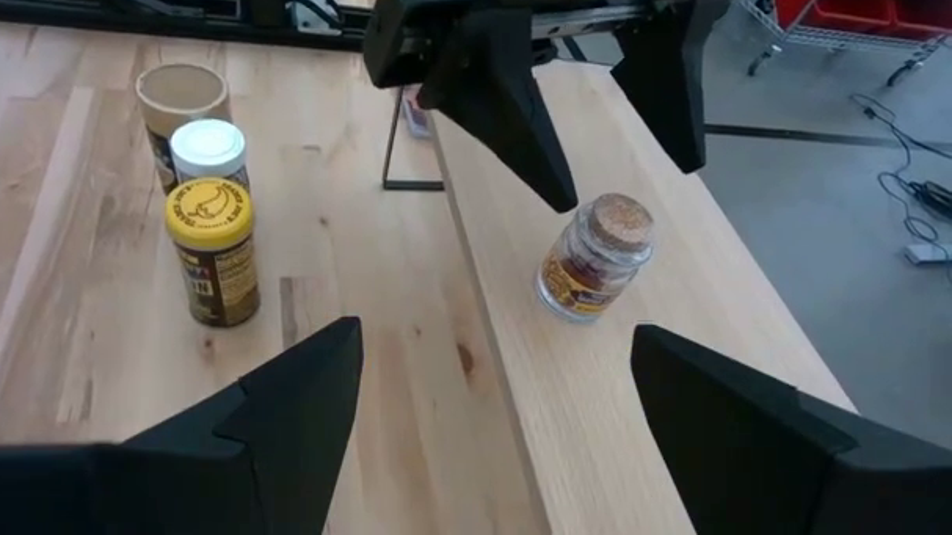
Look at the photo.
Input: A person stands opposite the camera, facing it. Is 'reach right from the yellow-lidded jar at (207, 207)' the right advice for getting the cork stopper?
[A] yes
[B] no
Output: [B] no
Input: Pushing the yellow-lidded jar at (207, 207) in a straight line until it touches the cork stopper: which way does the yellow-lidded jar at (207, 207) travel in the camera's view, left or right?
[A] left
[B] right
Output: [B] right
